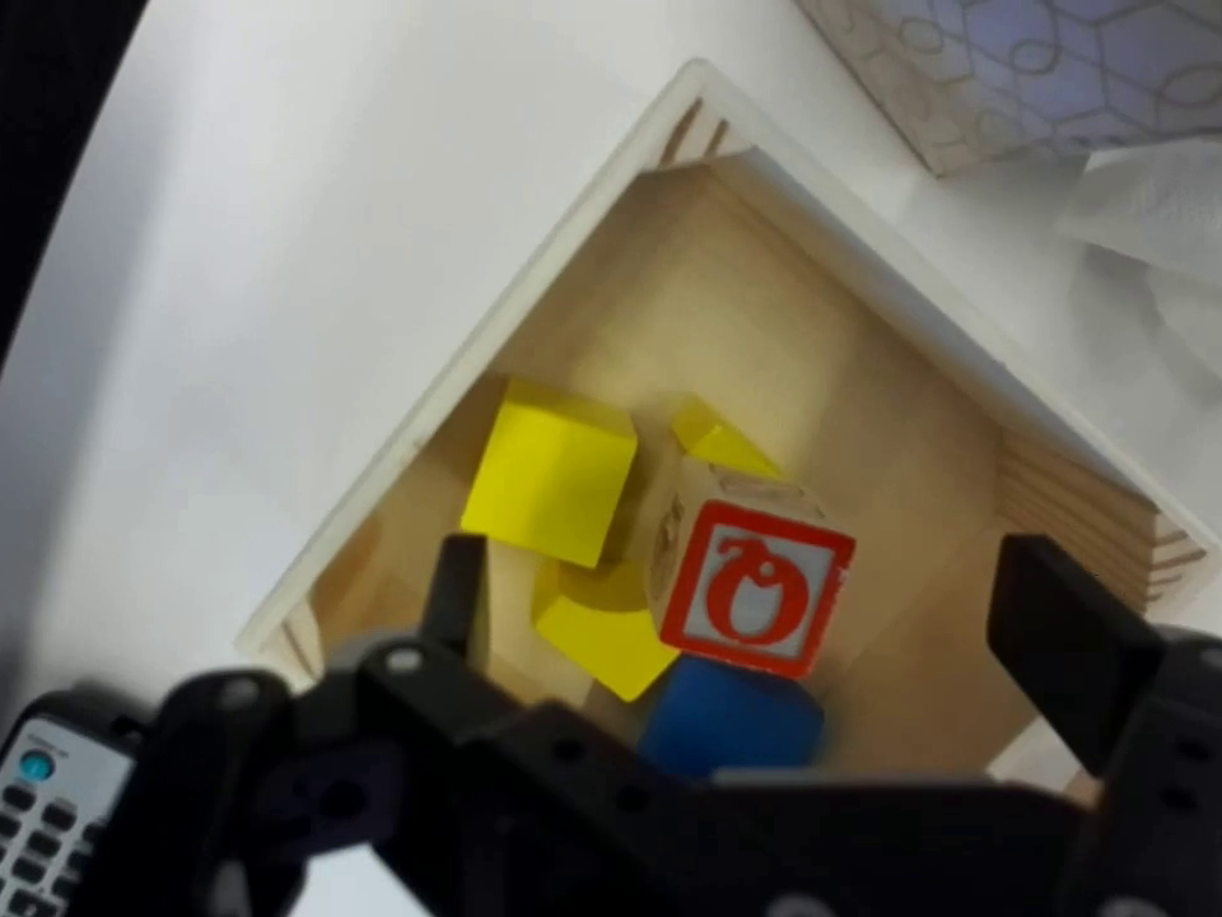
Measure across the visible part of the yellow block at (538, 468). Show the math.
Real size ~ 2.6 cm
Opposite edges: (485, 451), (620, 495)
Size in pixels = sqrt((620 - 485)**2 + (495 - 451)**2) = 142 px
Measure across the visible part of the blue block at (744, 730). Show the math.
Real size ~ 3.7 cm
Opposite edges: (656, 708), (815, 748)
Size in pixels = sqrt((815 - 656)**2 + (748 - 708)**2) = 164 px
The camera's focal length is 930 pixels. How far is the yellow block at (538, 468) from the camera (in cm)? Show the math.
Depth = focal length * real size / size in pixels = 930 * 2.6 / 142 = 17.0 cm
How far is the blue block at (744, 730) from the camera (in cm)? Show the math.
Depth = focal length * real size / size in pixels = 930 * 3.7 / 164 = 21.0 cm
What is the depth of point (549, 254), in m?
0.143
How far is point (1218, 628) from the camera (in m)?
0.236
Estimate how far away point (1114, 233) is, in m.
0.190
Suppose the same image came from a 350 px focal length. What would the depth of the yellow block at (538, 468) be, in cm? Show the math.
Depth = focal length * real size / size in pixels = 350 * 2.6 / 142 = 6.4 cm
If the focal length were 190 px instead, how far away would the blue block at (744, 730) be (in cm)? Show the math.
Depth = focal length * real size / size in pixels = 190 * 3.7 / 164 = 4.3 cm
